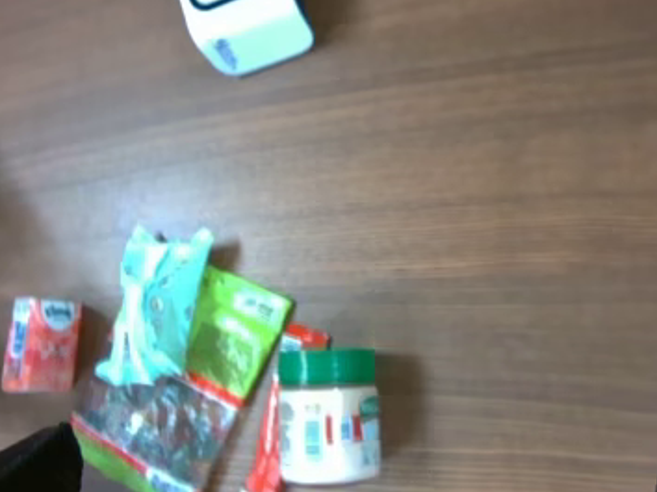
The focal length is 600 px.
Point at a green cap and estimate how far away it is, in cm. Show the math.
Position in the image: (340, 366)
Opposite edges: (279, 369), (373, 365)
Size in the image = √((373 − 279)² + (369 − 365)²) = 94 px
Physical size ≈ 6.1 cm
Distance = focal length × physical size / size in the image = 600 × 6.1 / 94 = 38.9 cm
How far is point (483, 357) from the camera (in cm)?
41.3
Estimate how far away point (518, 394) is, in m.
0.402
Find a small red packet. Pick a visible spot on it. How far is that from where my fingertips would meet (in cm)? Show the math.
Where the fingertips would meet: at (367, 459), depth ≈ 9.5 cm
Small red packet: at (47, 320), depth ≈ 48.0 cm
Forward = object depth − fingertip depth = 48.0 − 9.5 = 38.5 cm
Right of the fingertips ≈ -25.8 cm
Down from the fingertips ≈ 3.1 cm
Total distance = √(forward² + right² + down²) = √(38.5² + (-25.8)² + 3.1²) = 46.4 cm
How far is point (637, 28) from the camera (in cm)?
42.8
